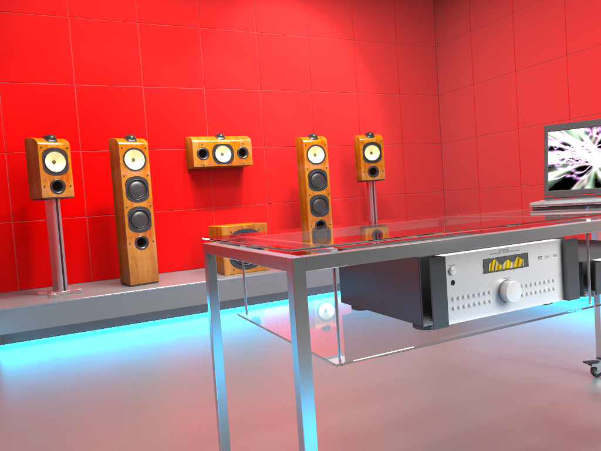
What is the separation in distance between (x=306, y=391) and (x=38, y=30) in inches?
154

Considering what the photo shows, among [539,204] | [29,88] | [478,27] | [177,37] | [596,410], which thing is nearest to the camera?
[539,204]

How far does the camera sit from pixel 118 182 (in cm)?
360

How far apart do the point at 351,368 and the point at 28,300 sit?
85.7 inches

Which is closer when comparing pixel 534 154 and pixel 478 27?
pixel 534 154

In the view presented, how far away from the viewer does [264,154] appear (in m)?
4.60

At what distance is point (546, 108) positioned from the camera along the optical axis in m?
4.29

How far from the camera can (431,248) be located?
98 cm

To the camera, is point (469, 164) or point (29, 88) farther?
point (469, 164)

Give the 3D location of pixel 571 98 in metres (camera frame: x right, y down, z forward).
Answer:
(2.13, -1.00, 4.08)

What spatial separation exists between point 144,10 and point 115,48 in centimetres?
39

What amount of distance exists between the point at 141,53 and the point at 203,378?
285cm

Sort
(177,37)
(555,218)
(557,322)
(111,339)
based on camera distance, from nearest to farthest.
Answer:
(555,218) → (557,322) → (111,339) → (177,37)

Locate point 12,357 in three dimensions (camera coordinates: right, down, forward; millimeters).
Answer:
(-1611, 739, 2906)

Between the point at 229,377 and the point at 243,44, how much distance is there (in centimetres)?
313

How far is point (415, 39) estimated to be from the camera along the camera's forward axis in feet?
17.4

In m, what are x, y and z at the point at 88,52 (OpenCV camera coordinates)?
(-1.62, -1.32, 3.96)

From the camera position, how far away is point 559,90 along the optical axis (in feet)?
13.7

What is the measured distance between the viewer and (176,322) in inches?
138

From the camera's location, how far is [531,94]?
4.41m

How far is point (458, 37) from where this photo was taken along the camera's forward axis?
5.12 meters

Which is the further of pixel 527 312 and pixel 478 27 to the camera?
pixel 478 27

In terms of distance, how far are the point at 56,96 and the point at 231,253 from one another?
336cm
